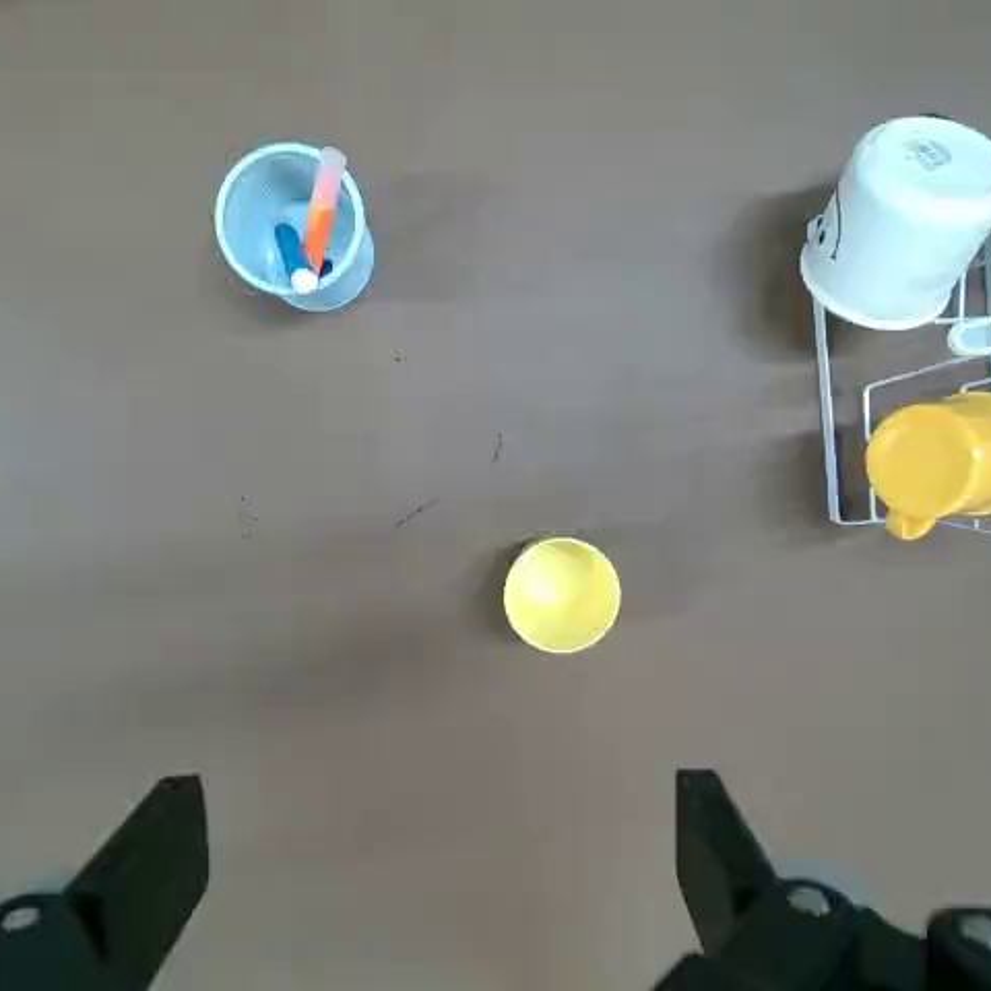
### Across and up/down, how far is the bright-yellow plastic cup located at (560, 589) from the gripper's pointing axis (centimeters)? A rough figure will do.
It's 5 centimeters to the right and 5 centimeters down in the gripper's frame.

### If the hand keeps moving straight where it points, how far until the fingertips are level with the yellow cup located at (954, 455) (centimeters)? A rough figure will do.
I'd say 29 centimeters.

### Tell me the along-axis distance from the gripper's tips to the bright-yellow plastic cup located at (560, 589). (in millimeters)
Estimated 384 millimeters.

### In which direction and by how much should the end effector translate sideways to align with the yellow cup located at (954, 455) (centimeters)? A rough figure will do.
26 centimeters to the right, approximately.

